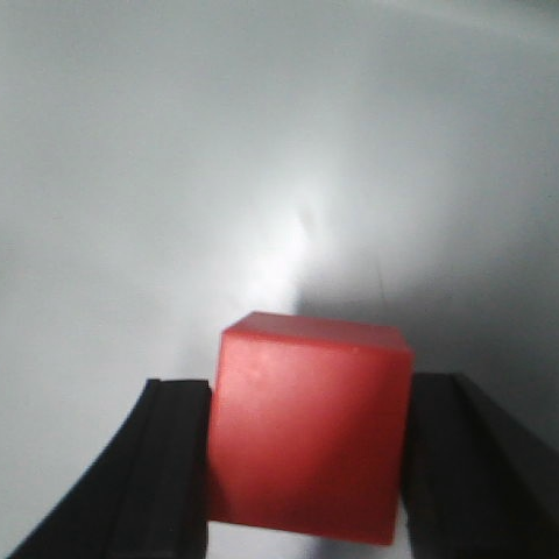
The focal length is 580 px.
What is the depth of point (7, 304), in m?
0.19
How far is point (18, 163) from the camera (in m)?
0.19
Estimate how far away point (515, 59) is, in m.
0.17
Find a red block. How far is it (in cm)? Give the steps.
Location: (310, 401)
Edge pixels: (295, 531), (319, 319)
Size in the image = sqrt((319 - 295)^2 + (531 - 319)^2) = 213 px
True size ≈ 3.8 cm
Distance = focal length * true size / size in the image = 580 * 3.8 / 213 = 10.3 cm
